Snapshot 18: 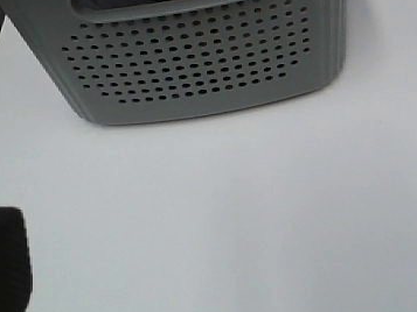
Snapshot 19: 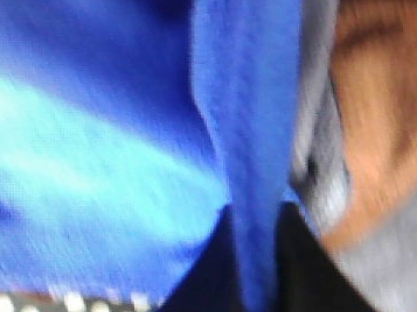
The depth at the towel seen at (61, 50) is 5.5 in.
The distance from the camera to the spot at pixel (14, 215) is 6.6 in.
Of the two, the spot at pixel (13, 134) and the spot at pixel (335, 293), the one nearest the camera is the spot at pixel (335, 293).
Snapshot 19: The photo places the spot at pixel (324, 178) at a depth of 6.1 in.
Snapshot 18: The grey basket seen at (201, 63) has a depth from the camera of 15.9 in.
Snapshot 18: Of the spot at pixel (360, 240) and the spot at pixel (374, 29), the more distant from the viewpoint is the spot at pixel (374, 29).
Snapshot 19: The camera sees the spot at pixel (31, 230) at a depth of 6.7 in.
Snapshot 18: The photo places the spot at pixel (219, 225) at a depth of 16.1 in.
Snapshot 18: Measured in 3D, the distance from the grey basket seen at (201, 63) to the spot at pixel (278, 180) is 4.0 in.
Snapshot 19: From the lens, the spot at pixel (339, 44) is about 5.7 in away.
